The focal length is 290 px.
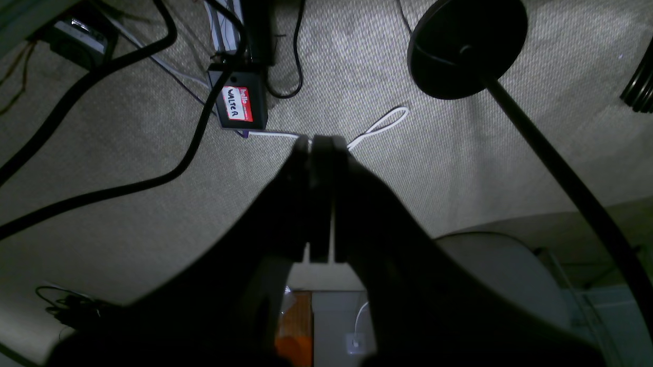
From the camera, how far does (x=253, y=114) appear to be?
54.8cm

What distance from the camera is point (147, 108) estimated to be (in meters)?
0.632

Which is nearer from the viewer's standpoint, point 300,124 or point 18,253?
point 300,124

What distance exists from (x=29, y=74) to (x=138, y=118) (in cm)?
21.5

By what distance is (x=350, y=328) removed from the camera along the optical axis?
1167mm

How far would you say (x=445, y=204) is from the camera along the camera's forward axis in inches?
34.56

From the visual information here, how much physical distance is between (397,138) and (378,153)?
61 mm

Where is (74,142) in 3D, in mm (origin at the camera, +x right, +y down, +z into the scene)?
(-616, -100, 697)

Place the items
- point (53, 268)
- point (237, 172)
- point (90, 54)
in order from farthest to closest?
point (53, 268) → point (237, 172) → point (90, 54)

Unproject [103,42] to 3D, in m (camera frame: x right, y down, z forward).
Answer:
(-0.407, -0.257, 0.522)

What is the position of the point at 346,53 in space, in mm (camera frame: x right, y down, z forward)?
(37, -248, 552)

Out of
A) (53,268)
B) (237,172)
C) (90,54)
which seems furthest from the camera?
(53,268)

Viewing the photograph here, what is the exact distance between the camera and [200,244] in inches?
39.64

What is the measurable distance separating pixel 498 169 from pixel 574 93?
0.769 ft

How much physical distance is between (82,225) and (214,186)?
19.88 inches

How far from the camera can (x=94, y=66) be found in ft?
1.791

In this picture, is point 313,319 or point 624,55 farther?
point 313,319

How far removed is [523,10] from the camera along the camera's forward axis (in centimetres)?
48.4

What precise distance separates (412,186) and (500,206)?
309mm

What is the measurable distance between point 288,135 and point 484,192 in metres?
0.587

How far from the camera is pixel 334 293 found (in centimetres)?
125.2

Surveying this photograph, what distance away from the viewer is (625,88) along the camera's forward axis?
600 millimetres

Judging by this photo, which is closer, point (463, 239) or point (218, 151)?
point (218, 151)
